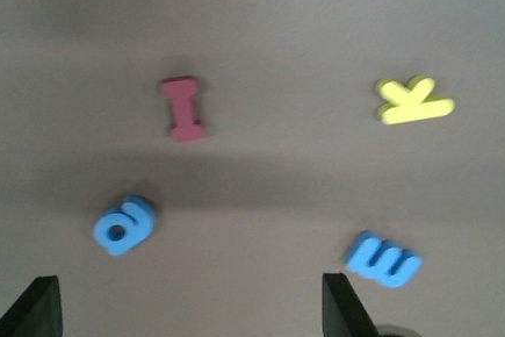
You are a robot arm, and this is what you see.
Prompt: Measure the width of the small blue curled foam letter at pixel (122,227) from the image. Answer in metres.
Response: 0.023 m

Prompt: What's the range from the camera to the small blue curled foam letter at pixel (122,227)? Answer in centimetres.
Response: 24.5 cm

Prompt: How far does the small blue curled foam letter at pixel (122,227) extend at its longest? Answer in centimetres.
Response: 3.5 cm

